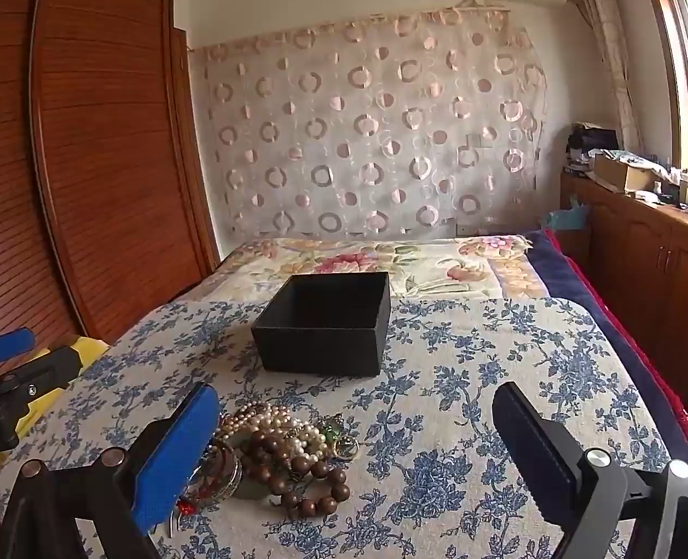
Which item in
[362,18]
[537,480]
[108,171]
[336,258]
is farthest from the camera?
[362,18]

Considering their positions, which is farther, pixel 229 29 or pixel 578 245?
pixel 229 29

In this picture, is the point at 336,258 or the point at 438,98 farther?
the point at 438,98

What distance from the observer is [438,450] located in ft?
0.75

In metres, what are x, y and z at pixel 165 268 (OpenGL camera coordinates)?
(-0.710, 0.051, -1.206)

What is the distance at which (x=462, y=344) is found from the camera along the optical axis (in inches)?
13.71

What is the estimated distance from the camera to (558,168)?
181.7 cm

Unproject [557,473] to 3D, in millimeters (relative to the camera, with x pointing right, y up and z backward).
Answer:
(51, -46, -59)

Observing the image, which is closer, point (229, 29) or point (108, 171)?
point (108, 171)

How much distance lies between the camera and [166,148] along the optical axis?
1.19m

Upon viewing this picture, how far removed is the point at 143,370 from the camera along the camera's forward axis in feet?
1.21

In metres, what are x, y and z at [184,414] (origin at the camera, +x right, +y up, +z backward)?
(-0.048, -0.039, -0.086)

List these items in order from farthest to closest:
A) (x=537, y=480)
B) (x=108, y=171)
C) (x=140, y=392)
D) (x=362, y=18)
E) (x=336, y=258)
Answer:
(x=362, y=18), (x=336, y=258), (x=108, y=171), (x=140, y=392), (x=537, y=480)

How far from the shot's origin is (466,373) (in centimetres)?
30.6

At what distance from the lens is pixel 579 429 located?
8.26 inches

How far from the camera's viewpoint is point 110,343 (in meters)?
0.89

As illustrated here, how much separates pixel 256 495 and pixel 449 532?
0.14 m

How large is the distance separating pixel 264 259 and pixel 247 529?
4.319ft

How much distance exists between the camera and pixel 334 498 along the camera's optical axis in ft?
0.65

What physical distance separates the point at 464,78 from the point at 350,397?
209.1 centimetres

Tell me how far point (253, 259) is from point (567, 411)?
1.35 metres

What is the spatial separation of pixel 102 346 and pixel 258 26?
87.31 inches

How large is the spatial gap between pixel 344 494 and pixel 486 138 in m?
2.14
